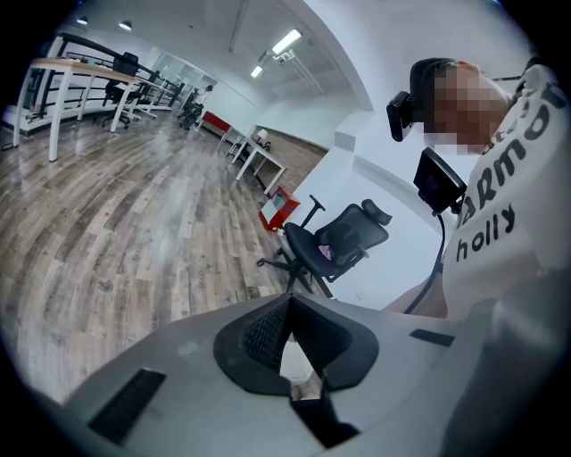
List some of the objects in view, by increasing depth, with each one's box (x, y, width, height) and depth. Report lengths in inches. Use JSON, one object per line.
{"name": "black office chair", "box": [257, 195, 135, 98], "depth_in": 49.4}
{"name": "red box", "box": [259, 186, 41, 45], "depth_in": 65.4}
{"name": "white desk", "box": [232, 137, 54, 57], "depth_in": 87.5}

